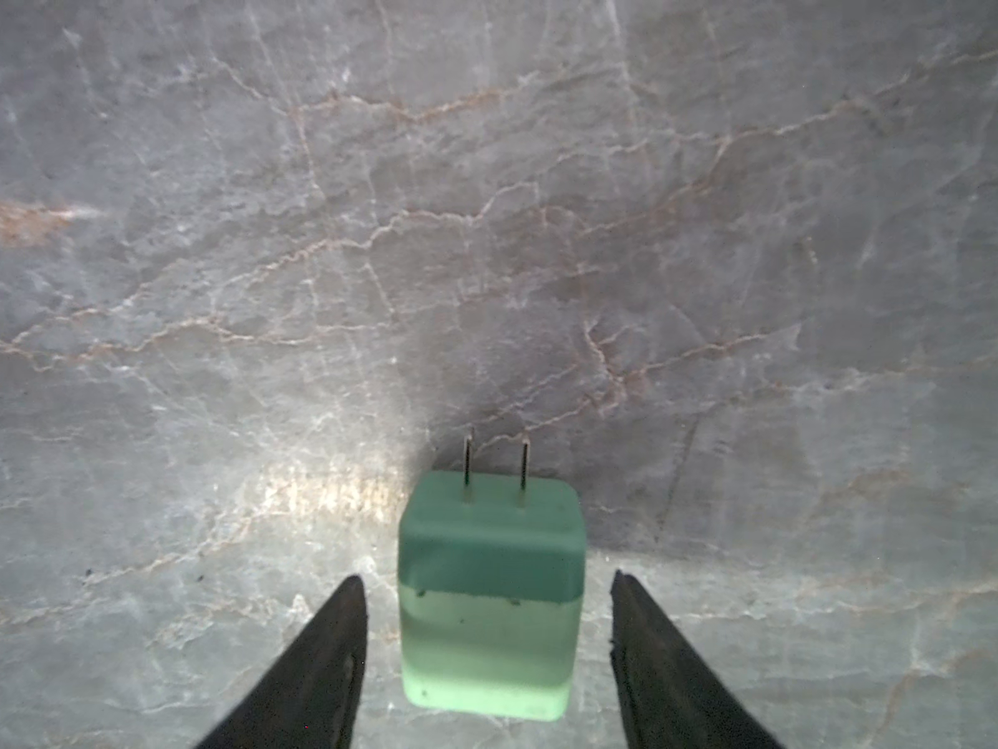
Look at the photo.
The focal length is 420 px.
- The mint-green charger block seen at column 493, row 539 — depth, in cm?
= 9.3
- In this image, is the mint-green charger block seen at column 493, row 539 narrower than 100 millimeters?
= Yes
